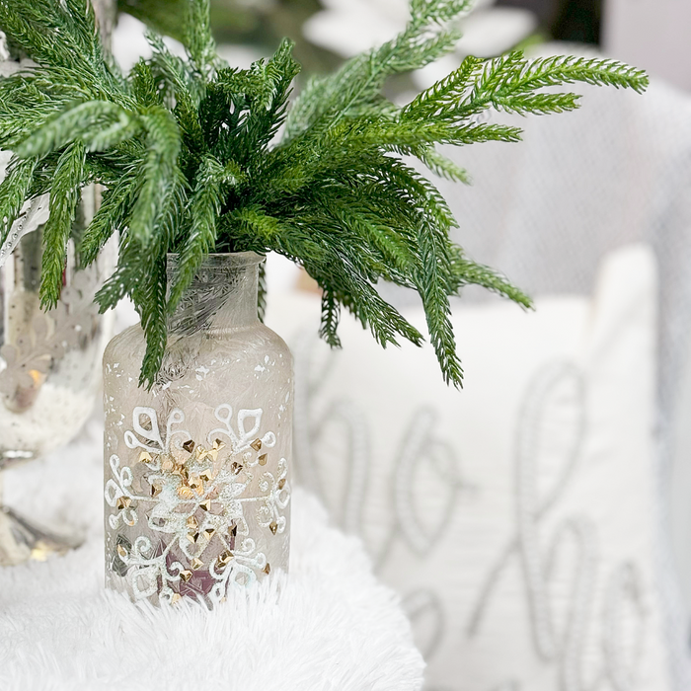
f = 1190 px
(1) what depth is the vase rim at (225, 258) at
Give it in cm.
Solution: Around 56.0 cm.
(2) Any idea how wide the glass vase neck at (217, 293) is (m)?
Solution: Close to 0.046 m.
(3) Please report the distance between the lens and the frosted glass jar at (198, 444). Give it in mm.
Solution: 564 mm or so.
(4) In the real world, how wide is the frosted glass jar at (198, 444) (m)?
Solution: Best guess: 0.087 m.
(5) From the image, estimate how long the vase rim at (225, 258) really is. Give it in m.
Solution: Around 0.047 m long.
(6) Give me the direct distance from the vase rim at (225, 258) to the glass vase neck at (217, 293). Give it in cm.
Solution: Roughly 1.8 cm.
